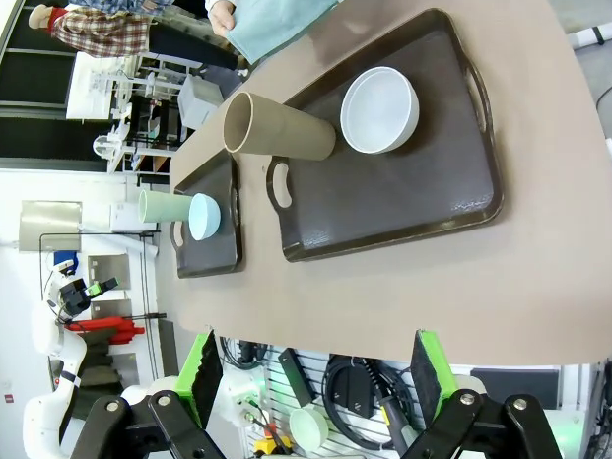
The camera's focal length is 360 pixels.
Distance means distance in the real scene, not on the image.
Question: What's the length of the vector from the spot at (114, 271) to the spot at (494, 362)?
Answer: about 4.21 m

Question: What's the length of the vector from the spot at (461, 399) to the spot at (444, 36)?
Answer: about 0.46 m

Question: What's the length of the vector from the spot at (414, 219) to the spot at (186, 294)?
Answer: about 0.83 m

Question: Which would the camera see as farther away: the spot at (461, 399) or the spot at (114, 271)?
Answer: the spot at (114, 271)

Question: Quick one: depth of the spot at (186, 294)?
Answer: about 1.06 m

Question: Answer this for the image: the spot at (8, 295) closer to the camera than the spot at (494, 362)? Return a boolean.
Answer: false

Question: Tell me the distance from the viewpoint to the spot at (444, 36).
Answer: about 0.40 m

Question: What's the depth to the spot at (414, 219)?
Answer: about 0.45 m

